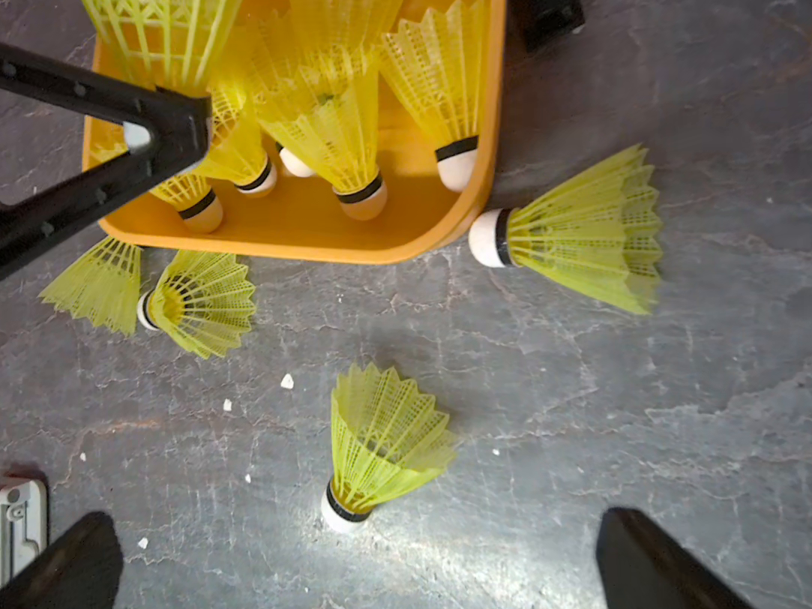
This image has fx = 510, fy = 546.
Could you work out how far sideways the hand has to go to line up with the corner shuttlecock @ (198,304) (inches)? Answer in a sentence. Seen from the wrist camera, the corner shuttlecock @ (198,304) is offset from the fingertips by 4.2 in left.
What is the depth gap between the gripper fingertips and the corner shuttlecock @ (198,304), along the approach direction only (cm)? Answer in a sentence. Projected onto the approach axis, the distance from the fingertips to the corner shuttlecock @ (198,304) comes to 22.3 cm.
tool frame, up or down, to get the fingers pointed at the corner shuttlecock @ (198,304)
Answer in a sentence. In the gripper frame, pointing straight at the corner shuttlecock @ (198,304) requires the gripper to move down.
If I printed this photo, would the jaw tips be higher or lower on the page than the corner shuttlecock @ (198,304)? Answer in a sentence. In the photo, the jaw tips appear lower than the corner shuttlecock @ (198,304).
